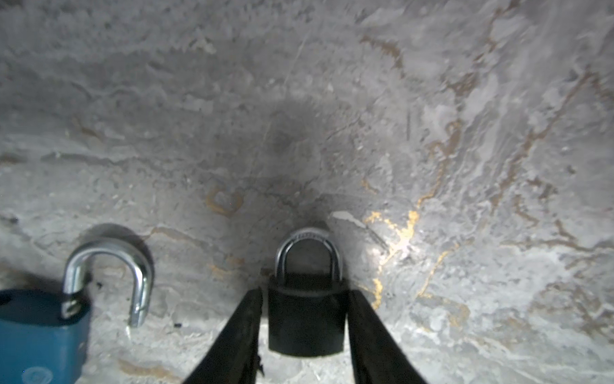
Question: Along the viewing direction, how far away is the blue padlock at (32, 338)? I need it in metres. Tell me briefly.
Answer: The camera sees the blue padlock at (32, 338) at a depth of 0.095 m.

Question: Along the viewing direction, how far away is the spot at pixel (256, 201)? I need it in metres. Tell me briefly.
Answer: The camera sees the spot at pixel (256, 201) at a depth of 0.093 m.

Question: Along the viewing direction, how far away is the spot at pixel (471, 112)? I need it in metres. Tell me briefly.
Answer: The camera sees the spot at pixel (471, 112) at a depth of 0.084 m.

Question: Along the viewing direction, how far away is the spot at pixel (496, 62)? I need it in metres. Tell me briefly.
Answer: The camera sees the spot at pixel (496, 62) at a depth of 0.080 m.

Question: Along the viewing direction, how far away is the black padlock at (306, 317)? I need it in metres. Tell me briefly.
Answer: The camera sees the black padlock at (306, 317) at a depth of 0.089 m.

